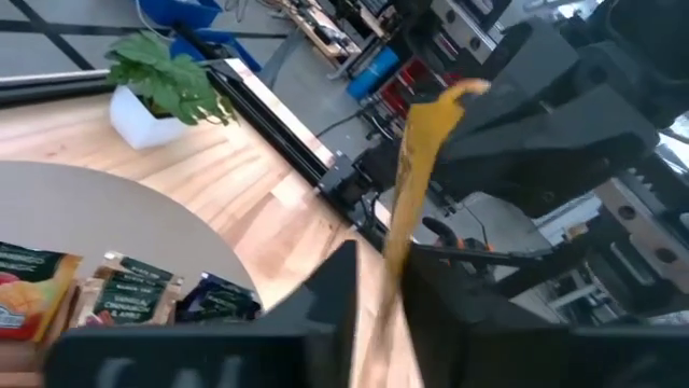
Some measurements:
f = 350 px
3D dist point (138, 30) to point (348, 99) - 2.39 metres
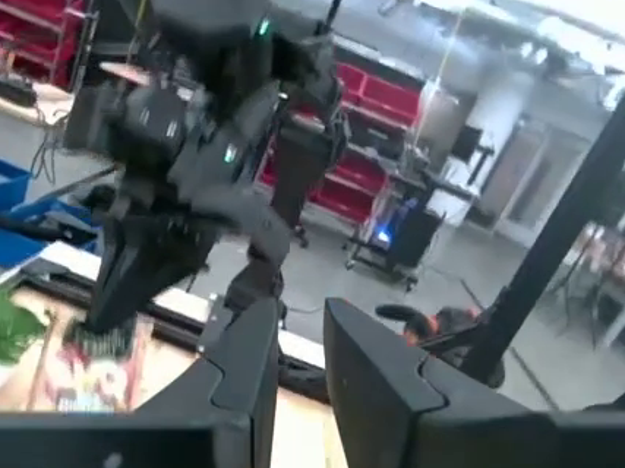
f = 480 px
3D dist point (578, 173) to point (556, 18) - 4.35 metres
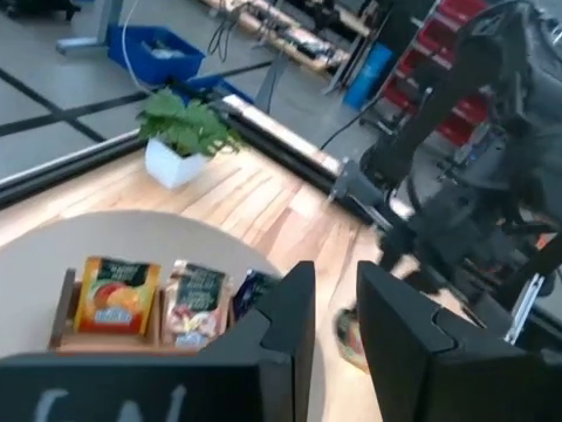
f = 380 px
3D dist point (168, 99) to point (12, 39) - 2.47 metres
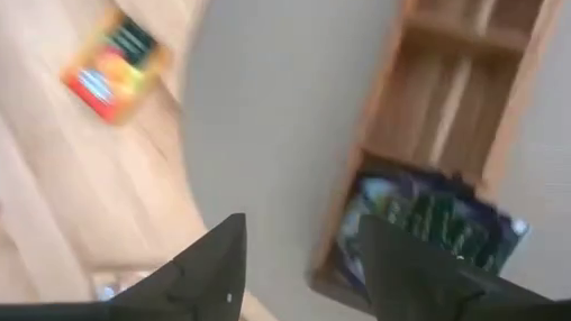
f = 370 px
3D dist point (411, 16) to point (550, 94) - 0.11 metres
